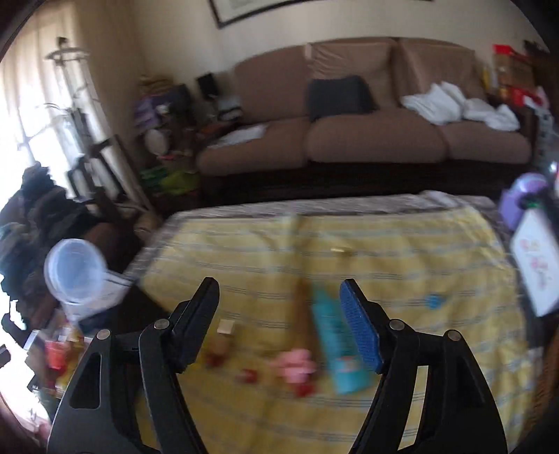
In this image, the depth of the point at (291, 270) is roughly 13.5 in.
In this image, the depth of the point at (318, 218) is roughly 17.2 in.
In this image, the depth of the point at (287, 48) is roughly 42.8 in.
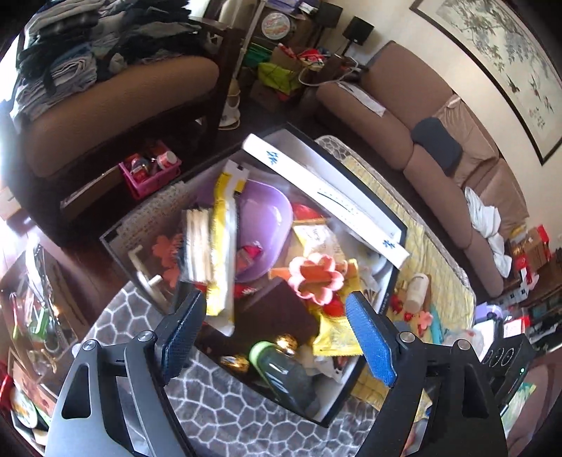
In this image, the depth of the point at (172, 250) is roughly 9.5 in.
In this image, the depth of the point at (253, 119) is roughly 47.5 in.
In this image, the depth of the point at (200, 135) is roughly 35.3 in.
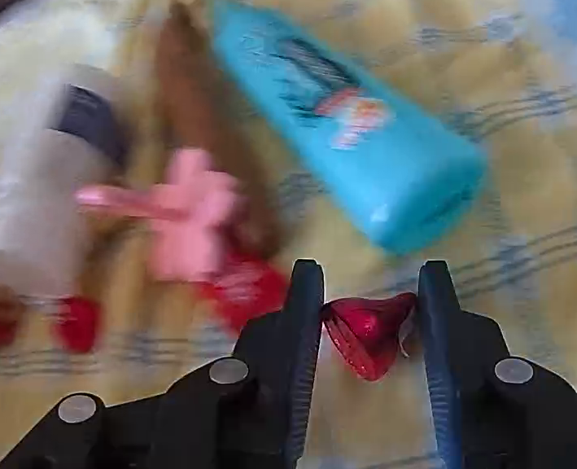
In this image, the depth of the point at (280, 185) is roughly 6.7 in.
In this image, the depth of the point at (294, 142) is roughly 6.3 in.
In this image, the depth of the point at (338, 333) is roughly 4.8 in.
